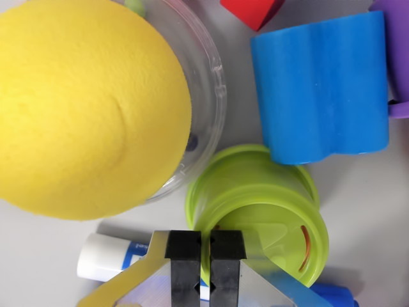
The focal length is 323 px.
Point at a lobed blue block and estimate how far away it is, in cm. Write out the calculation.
Position in the image: (323, 86)
Edge pixels: (316, 23), (333, 154)
Span in pixels = sqrt((333 - 316)**2 + (154 - 23)**2) = 132 px
Real span ~ 4.0 cm
Depth = focal length * real span / span in pixels = 323 * 4.0 / 132 = 9.8 cm
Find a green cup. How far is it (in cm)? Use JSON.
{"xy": [256, 205], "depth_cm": 10.6}
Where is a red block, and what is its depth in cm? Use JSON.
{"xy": [252, 9], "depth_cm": 9.8}
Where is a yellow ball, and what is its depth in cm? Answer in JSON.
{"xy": [83, 108], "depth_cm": 7.2}
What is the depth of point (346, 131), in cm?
9.9
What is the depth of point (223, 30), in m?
0.12
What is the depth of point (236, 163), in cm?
11.9
